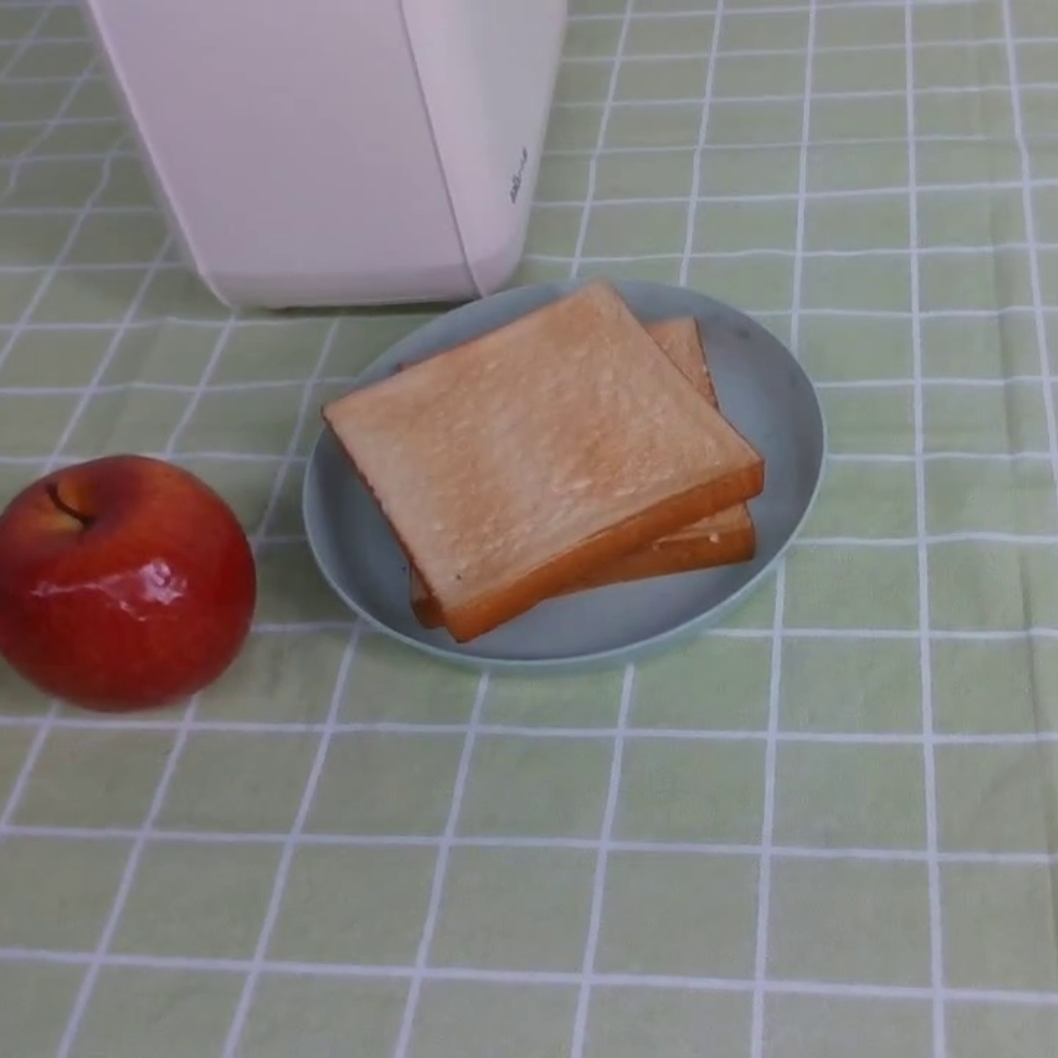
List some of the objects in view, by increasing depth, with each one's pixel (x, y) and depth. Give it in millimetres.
- bread slice: [728, 537], 443 mm
- bread slice: [515, 463], 451 mm
- white box: [297, 153], 481 mm
- gray plate: [761, 387], 497 mm

